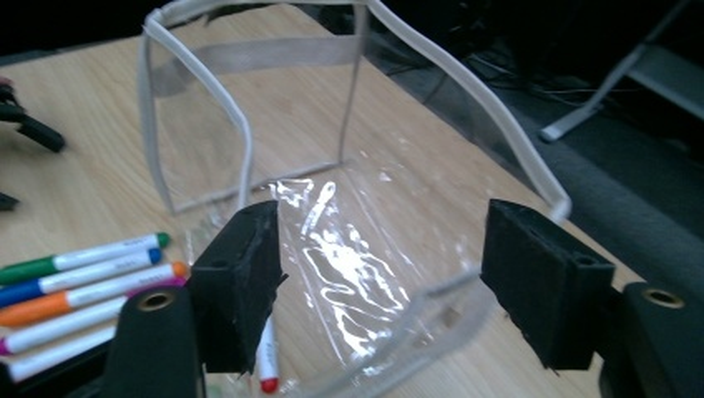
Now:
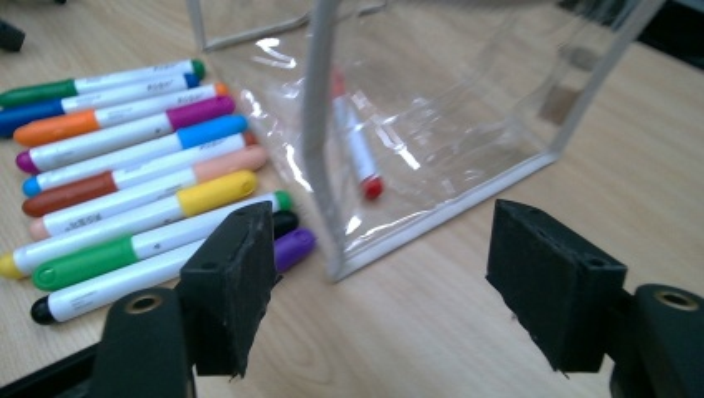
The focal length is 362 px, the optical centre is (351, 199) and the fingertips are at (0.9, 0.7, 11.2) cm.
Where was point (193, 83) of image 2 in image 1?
[156, 259]
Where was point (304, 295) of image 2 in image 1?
out of view
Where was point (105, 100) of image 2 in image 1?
[78, 279]
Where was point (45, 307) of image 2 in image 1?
out of view
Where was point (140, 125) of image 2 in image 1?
[104, 307]
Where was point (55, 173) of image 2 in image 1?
[26, 357]
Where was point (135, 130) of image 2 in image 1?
[99, 312]
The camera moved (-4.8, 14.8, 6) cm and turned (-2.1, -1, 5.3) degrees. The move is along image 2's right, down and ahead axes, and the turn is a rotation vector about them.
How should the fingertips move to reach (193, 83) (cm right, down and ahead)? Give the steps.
Match in image 1: (156, 259)
Lens distortion: small
Without the rotation = (156, 259) rotated by (2.1, 1, -5.3) degrees = (171, 262)
Disparity in y = 262 - 83 = 179 px
Pixels from centre = 262 - 199 = 63 px
Depth = (focal length * move down - pixels from centre * move ahead) / disparity = (362 * 14.8 - 63 * 6) / 179 = (5357.6 - 378) / 179 = 4979.6 / 179 = 27.8 cm
Right of the camera = (x - centre x) * depth / focal length = (193 - 351) * 27.8 / 362 = -12.1 cm
Down from the camera = (y - centre y) * depth / focal length = (83 - 199) * 27.8 / 362 = -8.9 cm
From the fingertips = (right, down, depth) - fingertips = (-12.1, -8.9, 27.8) - (0.9, 0.7, 11.2) = (-13.0, -9.6, 16.6) cm
Between the fingers? no
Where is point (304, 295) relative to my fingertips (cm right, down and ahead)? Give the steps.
Match in image 1: out of view, so can't triangulate
Depth ~ 20.1 cm
Right of the camera = (x - centre x) * depth / focal length = (304 - 351) * 20.1 / 362 = -2.6 cm
Down from the camera = (y - centre y) * depth / focal length = (295 - 199) * 20.1 / 362 = 5.3 cm
From the fingertips = (right, down, depth) - fingertips = (-2.6, 5.3, 20.1) - (0.9, 0.7, 11.2) = (-3.5, 4.6, 8.9) cm
Between the fingers? no
